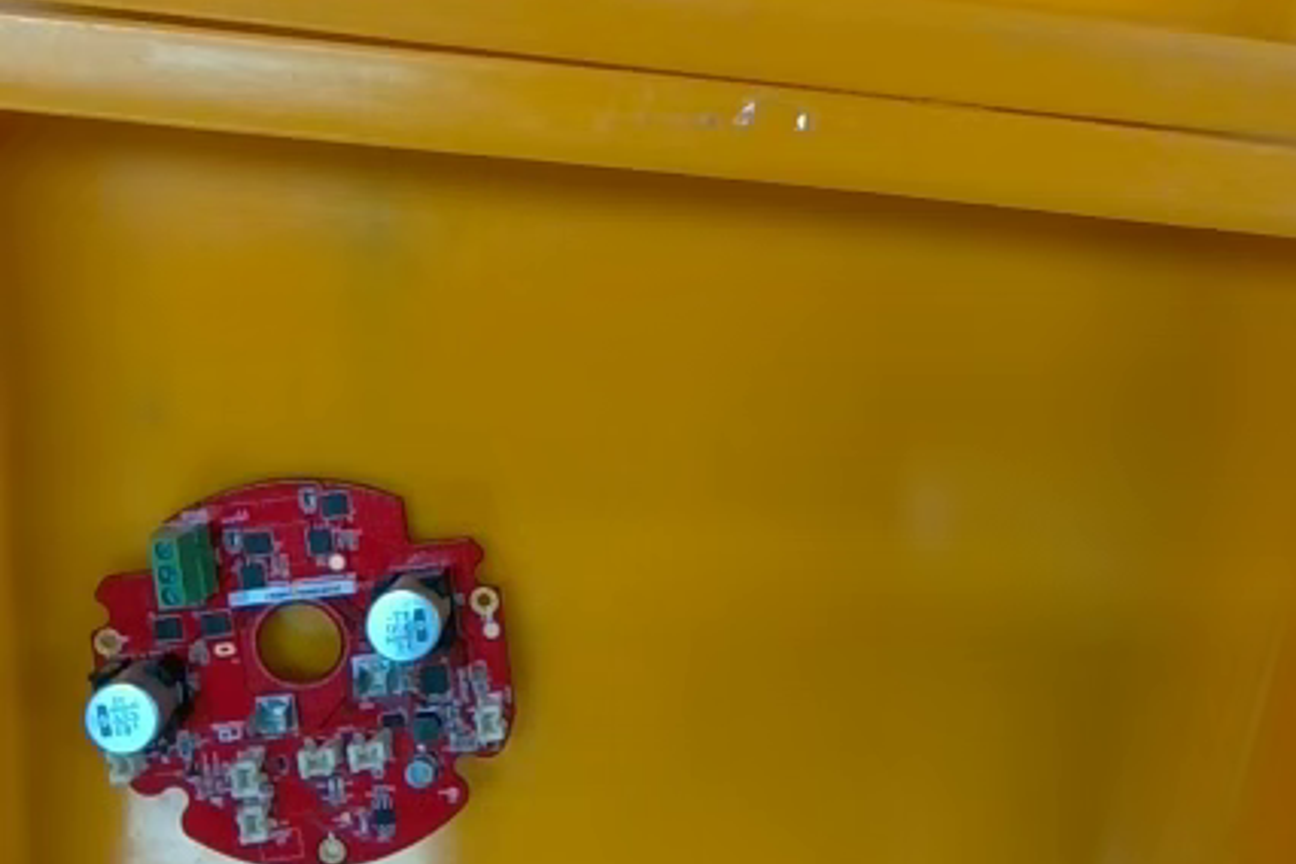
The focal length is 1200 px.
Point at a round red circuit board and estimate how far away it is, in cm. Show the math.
Pixel: (299, 673)
Opposite edges: (99, 685), (506, 662)
Size in the image = √((506 − 99)² + (685 − 662)²) = 408 px
Actual size ≈ 8.5 cm
Distance from the camera = focal length × actual size / size in the image = 1200 × 8.5 / 408 = 25.0 cm
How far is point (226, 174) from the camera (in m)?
0.246
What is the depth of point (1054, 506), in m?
0.281
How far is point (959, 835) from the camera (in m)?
0.304
